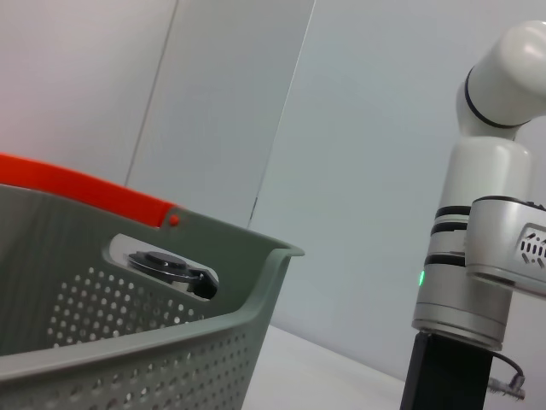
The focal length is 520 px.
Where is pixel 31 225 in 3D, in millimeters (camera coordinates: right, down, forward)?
(-195, 14, 433)

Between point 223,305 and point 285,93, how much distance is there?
61.8cm

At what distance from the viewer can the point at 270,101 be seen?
88.9cm

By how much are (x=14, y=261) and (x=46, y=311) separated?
1.91 inches

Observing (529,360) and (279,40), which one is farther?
(279,40)

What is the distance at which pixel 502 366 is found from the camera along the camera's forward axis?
766mm

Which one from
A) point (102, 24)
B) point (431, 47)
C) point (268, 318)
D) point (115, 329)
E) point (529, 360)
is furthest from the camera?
point (431, 47)

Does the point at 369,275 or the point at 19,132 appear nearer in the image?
the point at 19,132

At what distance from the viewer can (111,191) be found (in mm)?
438

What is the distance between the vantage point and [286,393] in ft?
2.02

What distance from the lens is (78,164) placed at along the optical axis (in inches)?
21.22

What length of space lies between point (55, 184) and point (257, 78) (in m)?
0.46

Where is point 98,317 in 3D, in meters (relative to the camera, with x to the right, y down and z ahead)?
(-0.138, 0.089, 0.428)

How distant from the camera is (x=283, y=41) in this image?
0.88 metres

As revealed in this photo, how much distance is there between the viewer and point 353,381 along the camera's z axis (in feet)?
2.42

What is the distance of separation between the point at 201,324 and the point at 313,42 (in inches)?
31.17

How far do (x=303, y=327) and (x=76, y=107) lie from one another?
546 millimetres

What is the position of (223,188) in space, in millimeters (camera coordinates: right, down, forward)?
(-69, -32, 824)

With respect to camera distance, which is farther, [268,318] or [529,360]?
[529,360]

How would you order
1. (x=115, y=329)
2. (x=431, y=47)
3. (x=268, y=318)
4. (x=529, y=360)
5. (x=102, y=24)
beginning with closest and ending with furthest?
(x=268, y=318), (x=115, y=329), (x=102, y=24), (x=529, y=360), (x=431, y=47)

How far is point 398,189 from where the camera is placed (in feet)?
2.79

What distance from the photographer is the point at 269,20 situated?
0.82 meters

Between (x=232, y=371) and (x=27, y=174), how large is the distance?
0.809 feet
